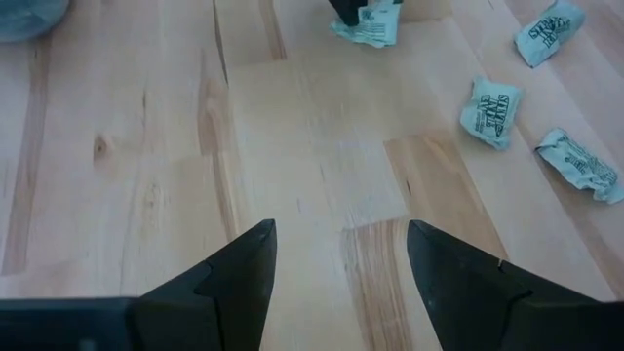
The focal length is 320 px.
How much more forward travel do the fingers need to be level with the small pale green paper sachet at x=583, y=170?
Ignoring sideways offset, the small pale green paper sachet at x=583, y=170 is ahead of the fingertips along the gripper's axis by 7.3 cm.

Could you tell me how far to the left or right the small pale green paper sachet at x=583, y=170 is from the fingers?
The lateral offset of the small pale green paper sachet at x=583, y=170 from the gripper fingertips is 14.3 cm right.

